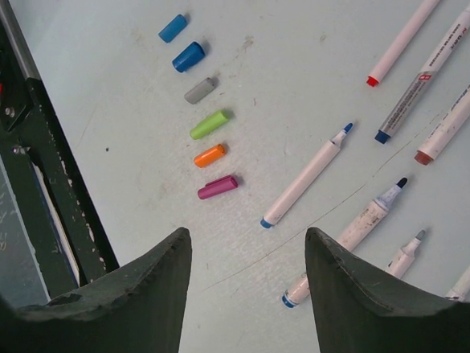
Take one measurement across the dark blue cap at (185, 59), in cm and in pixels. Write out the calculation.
True size ≈ 3.3 cm
Edges: (176, 69), (201, 46)
Apparent size = √((201 − 176)² + (69 − 46)²) = 34 px
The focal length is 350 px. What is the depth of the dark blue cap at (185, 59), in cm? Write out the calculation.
Distance from the camera = focal length × true size ÷ apparent size = 350 × 3.3 ÷ 34 = 34.0 cm
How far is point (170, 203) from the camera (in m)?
0.365
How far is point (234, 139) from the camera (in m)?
0.326
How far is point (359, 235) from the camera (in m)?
0.261
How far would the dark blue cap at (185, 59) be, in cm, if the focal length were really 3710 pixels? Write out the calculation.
Distance from the camera = focal length × true size ÷ apparent size = 3710 × 3.3 ÷ 34 = 360.1 cm
